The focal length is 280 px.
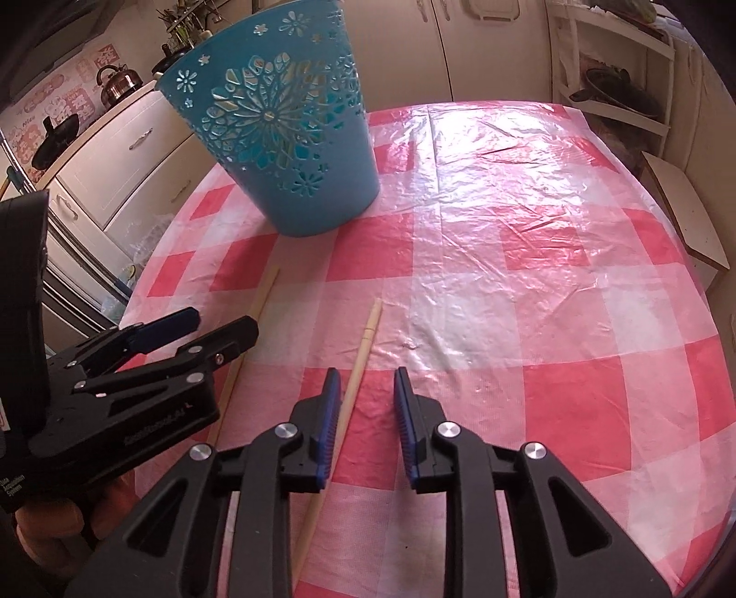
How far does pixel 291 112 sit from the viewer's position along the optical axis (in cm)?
12.0

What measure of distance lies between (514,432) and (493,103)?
0.352 meters

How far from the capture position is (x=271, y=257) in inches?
8.00

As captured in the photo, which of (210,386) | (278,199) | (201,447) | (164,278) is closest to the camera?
(201,447)

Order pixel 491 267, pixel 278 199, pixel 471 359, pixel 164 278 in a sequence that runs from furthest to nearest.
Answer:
pixel 164 278 → pixel 278 199 → pixel 491 267 → pixel 471 359

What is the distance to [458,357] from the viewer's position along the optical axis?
0.125 metres

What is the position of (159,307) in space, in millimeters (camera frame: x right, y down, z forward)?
(-198, -1, 217)

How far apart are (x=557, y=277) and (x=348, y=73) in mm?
168

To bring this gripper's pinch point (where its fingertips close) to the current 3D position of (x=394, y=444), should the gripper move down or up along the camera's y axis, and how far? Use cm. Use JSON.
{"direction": "down", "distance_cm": 2.3}

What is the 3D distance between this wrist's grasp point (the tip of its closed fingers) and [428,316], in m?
0.046

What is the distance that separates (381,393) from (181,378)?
0.087 metres

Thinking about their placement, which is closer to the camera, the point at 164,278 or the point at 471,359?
the point at 471,359

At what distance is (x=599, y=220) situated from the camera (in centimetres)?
13.7

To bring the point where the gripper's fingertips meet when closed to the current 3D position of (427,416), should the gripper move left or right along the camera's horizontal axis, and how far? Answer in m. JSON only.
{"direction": "right", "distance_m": 0.019}

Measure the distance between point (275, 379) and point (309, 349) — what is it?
1.00 inches

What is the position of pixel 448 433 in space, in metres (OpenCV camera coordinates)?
(0.024, 0.037, 0.076)

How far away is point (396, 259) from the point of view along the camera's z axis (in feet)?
0.551

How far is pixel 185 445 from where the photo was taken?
0.443 ft

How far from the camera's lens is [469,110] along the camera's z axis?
25.3 cm

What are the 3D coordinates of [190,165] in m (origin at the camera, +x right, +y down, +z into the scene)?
(-0.817, -0.657, 0.992)

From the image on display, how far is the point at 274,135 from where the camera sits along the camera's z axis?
12.9 cm

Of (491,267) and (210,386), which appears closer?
(210,386)

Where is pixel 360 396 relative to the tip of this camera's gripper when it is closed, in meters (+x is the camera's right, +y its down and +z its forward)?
(-0.004, 0.005, 0.000)

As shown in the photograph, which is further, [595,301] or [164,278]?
[164,278]

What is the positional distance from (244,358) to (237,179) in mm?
120

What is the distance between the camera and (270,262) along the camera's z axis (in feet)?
0.656

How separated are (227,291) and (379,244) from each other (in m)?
0.119
